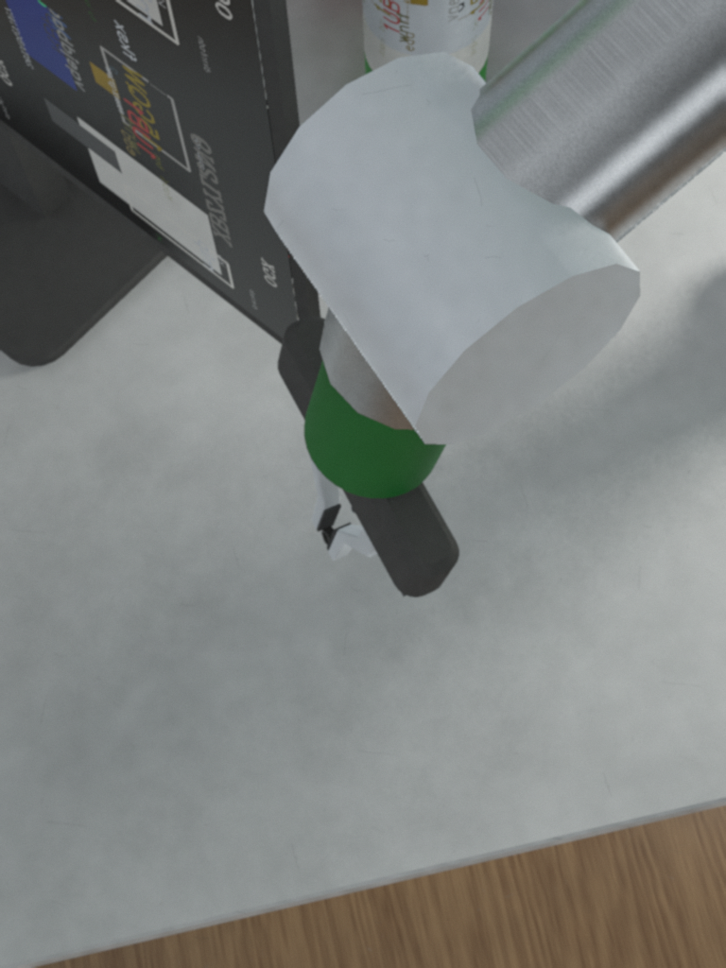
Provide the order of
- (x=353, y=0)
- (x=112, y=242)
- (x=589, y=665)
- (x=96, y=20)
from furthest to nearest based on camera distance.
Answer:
(x=353, y=0), (x=112, y=242), (x=589, y=665), (x=96, y=20)

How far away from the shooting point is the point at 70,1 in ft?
1.938

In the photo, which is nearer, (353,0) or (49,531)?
(49,531)

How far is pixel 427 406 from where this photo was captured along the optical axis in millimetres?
435

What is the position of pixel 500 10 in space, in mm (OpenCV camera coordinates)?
(104, -356, 1002)

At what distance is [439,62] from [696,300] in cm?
49.6

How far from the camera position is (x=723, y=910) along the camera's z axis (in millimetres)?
1527

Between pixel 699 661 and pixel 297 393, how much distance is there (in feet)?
1.098

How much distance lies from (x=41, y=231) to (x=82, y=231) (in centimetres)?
2.9

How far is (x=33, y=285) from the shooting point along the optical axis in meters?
0.911

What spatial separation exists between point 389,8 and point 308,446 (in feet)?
1.307

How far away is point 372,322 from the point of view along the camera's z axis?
439 mm

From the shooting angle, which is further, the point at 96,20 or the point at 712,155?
the point at 96,20

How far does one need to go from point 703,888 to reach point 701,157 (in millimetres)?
1269

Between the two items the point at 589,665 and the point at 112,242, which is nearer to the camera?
the point at 589,665

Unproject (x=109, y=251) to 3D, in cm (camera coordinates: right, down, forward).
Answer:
(-17.5, -16.0, 92.0)

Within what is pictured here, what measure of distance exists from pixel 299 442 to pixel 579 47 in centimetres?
47.3

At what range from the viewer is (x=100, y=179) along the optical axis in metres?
0.748

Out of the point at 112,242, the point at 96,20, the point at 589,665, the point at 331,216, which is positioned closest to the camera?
the point at 331,216

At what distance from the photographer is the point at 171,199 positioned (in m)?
0.693

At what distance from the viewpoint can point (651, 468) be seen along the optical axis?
0.861 meters

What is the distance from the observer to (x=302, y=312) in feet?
2.248

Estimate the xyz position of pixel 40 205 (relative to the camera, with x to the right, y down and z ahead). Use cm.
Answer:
(-22.2, -19.2, 91.7)
